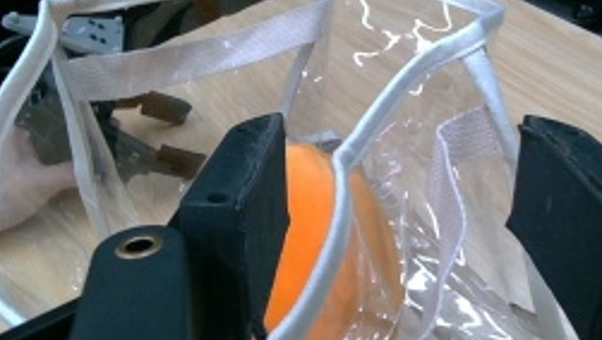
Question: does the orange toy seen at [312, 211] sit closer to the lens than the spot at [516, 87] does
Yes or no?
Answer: Yes

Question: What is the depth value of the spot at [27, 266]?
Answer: About 40.8 centimetres

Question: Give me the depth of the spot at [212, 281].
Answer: About 7.9 centimetres

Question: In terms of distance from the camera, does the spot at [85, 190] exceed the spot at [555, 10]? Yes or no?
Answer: No

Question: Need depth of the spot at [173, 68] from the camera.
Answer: About 31.3 centimetres

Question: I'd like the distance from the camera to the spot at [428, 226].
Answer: About 37.0 centimetres

